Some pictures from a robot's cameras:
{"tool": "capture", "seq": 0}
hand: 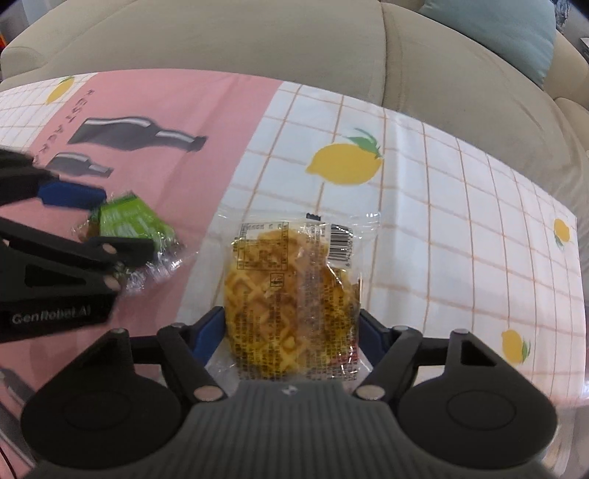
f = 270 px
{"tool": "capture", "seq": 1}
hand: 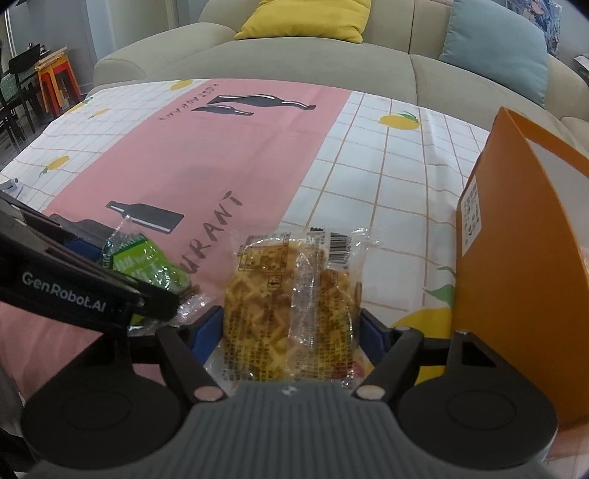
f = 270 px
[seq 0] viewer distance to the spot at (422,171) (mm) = 233
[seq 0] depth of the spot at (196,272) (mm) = 172
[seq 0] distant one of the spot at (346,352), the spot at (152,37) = spot at (152,37)
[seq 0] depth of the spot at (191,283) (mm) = 169
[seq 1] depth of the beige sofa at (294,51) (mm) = 596
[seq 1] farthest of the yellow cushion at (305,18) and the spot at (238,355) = yellow cushion at (305,18)
